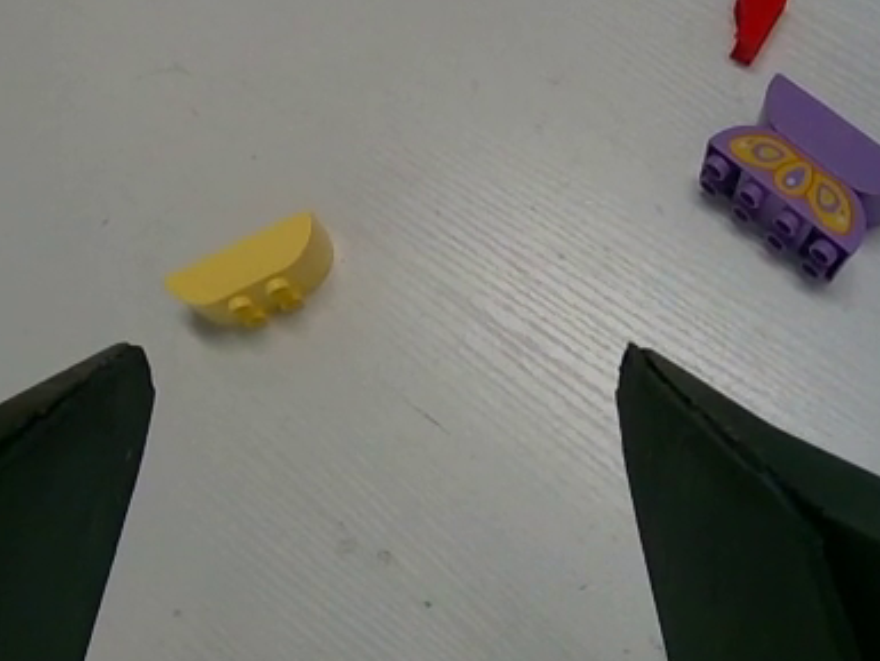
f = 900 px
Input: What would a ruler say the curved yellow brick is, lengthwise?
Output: 6.0 cm
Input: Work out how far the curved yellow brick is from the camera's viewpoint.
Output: 34.0 cm
